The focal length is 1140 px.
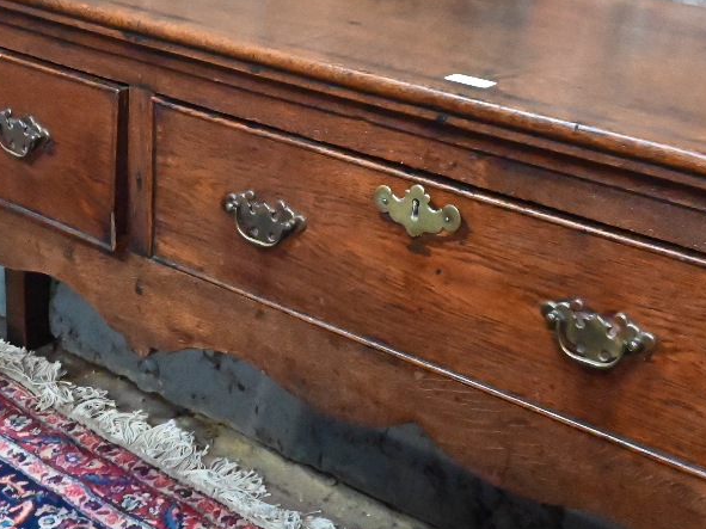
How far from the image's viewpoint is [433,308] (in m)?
1.07

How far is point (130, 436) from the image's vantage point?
199 centimetres

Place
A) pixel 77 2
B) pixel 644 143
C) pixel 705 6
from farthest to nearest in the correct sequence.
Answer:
pixel 705 6 → pixel 77 2 → pixel 644 143

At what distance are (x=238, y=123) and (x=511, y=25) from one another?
13.0 inches

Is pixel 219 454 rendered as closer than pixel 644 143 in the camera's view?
No

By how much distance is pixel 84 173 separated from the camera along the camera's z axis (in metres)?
1.25

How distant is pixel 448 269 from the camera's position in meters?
1.05

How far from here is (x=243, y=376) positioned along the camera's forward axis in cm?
202

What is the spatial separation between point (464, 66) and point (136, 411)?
122cm

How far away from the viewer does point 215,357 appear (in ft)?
6.72

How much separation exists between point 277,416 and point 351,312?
915mm

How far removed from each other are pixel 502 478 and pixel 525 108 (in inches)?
14.3

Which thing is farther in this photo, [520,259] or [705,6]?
[705,6]

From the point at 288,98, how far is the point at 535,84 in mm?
228

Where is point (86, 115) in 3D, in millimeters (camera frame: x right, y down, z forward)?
(-290, -163, 1224)

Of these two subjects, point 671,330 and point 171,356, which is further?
point 171,356

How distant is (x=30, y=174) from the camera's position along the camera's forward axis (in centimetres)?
130

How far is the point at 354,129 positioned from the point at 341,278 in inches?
6.0

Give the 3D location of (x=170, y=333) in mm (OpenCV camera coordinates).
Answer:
(-207, 79, 1282)

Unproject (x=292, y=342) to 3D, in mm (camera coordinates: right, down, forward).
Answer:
(-63, 80, 1181)

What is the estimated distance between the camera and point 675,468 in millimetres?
996

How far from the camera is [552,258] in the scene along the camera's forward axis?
3.24 ft

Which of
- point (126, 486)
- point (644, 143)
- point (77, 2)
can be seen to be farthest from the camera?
point (126, 486)
